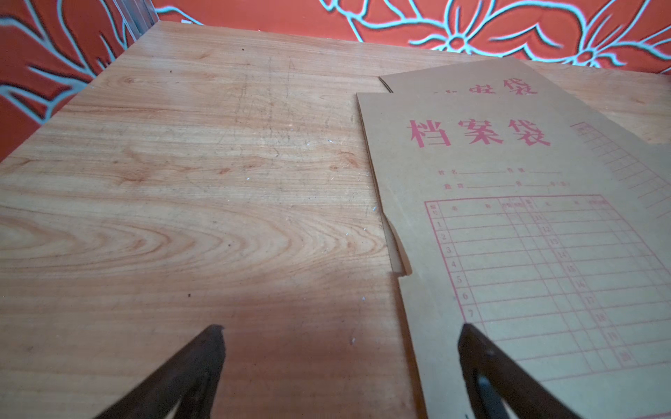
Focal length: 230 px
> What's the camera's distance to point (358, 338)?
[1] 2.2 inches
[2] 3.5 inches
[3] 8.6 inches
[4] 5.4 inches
[4]
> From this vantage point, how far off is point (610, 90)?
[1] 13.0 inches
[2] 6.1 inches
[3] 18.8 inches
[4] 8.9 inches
[1]
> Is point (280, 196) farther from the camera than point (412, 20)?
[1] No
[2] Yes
[1]
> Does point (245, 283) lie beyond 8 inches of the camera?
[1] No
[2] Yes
[1]
